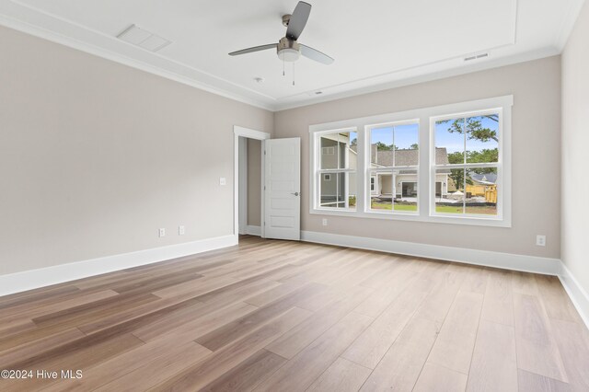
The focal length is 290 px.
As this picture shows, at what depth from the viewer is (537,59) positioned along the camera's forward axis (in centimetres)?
369

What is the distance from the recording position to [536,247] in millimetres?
3711

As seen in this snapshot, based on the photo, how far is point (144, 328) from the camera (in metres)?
2.21

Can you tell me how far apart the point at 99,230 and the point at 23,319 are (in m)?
1.40

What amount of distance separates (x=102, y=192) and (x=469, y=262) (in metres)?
5.09

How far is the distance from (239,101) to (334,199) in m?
2.64

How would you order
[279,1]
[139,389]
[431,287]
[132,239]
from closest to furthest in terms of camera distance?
[139,389] < [279,1] < [431,287] < [132,239]

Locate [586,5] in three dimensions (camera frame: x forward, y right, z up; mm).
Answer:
(2506, 2541, 1653)

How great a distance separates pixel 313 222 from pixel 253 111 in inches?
100

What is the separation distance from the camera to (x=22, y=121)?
3.04 metres

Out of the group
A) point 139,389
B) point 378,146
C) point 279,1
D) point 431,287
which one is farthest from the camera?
point 378,146

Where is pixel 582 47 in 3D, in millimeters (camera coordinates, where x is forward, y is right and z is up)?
(2639, 2634, 1361)

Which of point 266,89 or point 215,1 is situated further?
point 266,89

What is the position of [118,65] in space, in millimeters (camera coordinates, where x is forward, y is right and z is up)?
(3801, -2325, 1718)

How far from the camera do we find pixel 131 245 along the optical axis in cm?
396

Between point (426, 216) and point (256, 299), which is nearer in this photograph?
point (256, 299)

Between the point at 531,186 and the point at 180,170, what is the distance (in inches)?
195

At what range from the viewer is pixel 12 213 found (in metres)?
2.97

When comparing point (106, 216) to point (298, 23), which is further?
point (106, 216)

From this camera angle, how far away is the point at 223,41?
135 inches

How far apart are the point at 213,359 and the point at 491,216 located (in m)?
4.09

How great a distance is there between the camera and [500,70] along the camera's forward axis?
3.93 m

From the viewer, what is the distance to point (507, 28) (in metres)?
3.13
